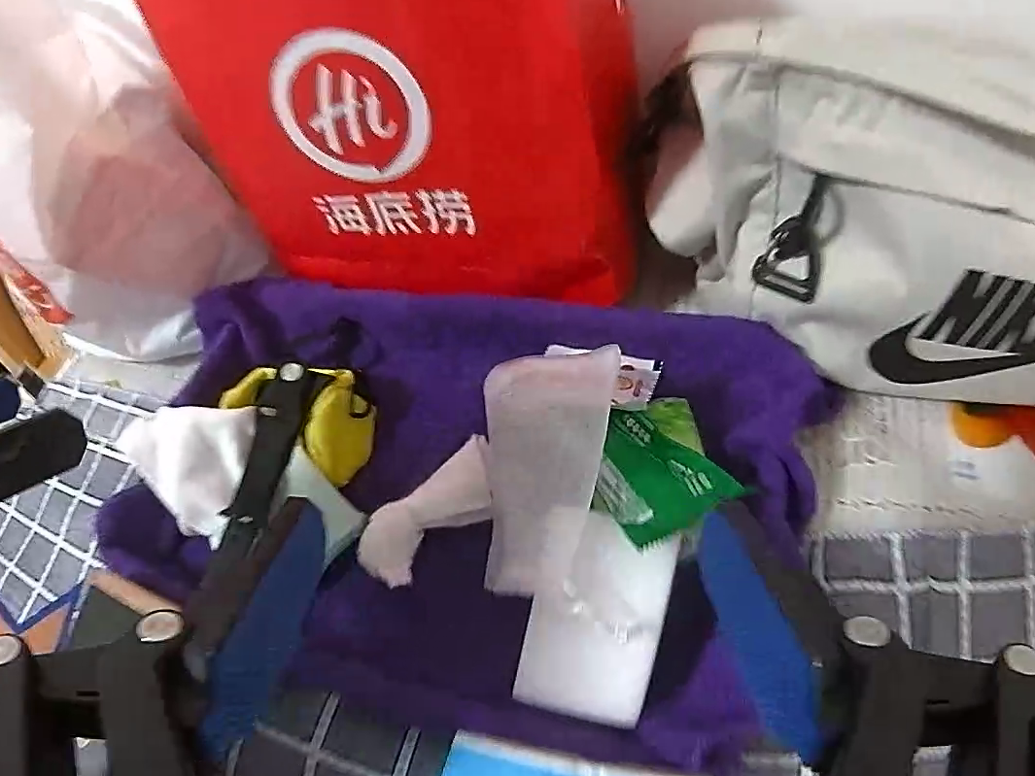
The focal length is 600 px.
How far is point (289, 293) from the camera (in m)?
0.369
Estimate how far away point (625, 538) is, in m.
0.205
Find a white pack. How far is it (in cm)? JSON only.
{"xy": [599, 640], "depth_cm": 19.6}
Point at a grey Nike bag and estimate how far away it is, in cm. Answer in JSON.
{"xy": [960, 232], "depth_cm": 20.1}
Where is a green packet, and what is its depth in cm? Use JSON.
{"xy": [656, 475], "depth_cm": 22.4}
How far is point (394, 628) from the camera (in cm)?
25.0
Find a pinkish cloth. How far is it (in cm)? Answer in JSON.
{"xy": [413, 525], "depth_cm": 26.8}
